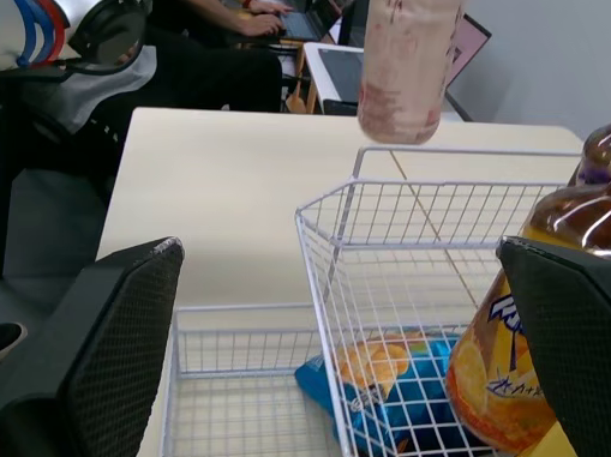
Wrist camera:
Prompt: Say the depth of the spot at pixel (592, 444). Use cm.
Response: ~7.3 cm.

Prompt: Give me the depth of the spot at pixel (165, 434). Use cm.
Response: ~31.6 cm.

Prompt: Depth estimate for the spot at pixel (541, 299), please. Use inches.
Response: ~3.4 in.

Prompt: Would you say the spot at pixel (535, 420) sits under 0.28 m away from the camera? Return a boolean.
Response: True

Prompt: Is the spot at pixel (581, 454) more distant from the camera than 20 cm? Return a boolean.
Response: False

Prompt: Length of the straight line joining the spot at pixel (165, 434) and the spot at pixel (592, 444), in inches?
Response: ~11.7 in.

